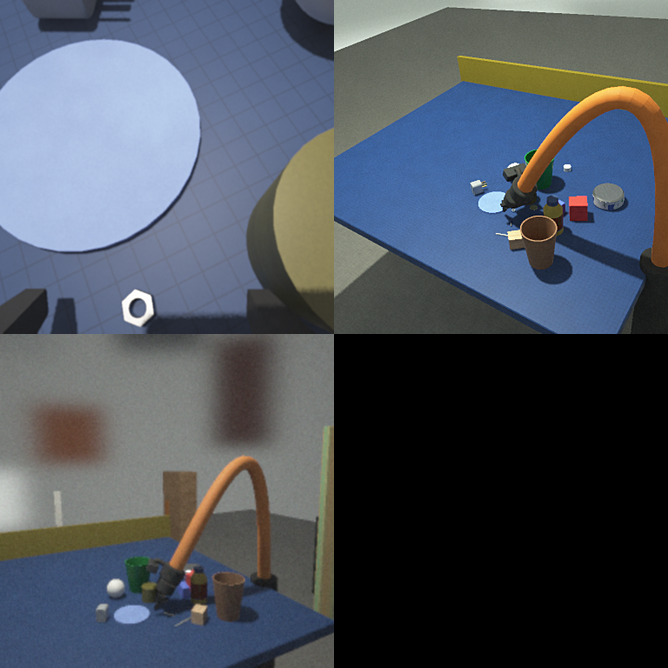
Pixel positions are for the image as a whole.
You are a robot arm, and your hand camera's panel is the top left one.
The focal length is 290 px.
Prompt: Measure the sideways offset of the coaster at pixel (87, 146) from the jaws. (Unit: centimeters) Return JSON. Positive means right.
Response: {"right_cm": -2.8}

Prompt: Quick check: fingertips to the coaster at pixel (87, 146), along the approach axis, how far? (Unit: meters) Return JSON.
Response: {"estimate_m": 0.038}

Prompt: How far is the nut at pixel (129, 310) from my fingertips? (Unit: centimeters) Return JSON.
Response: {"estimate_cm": 1.2}

